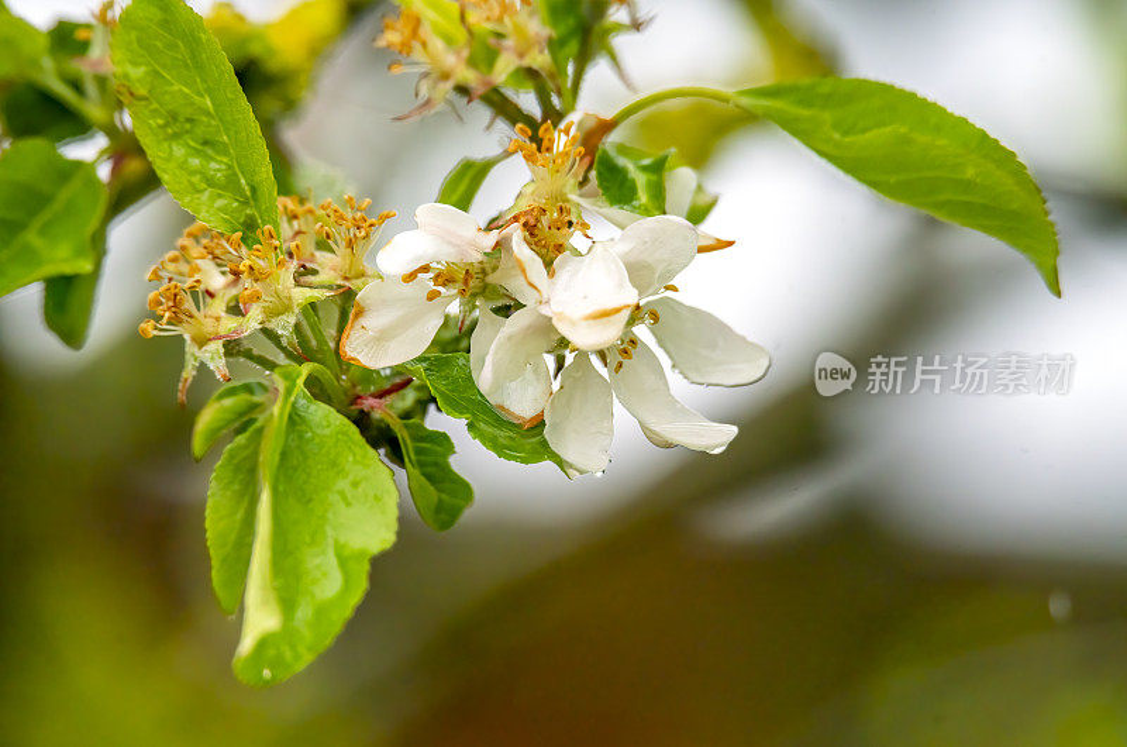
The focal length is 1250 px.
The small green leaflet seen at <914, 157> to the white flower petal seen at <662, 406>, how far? The small green leaflet seen at <914, 157> and the white flower petal seen at <662, 406> are 5.2 cm apart.
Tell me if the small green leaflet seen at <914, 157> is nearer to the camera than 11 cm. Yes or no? no
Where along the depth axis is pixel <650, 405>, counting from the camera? The camera sees pixel <650, 405> at a depth of 16.6 cm.
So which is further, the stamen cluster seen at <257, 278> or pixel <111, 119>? Comparing pixel <111, 119> and the stamen cluster seen at <257, 278>, the more distant object is pixel <111, 119>.
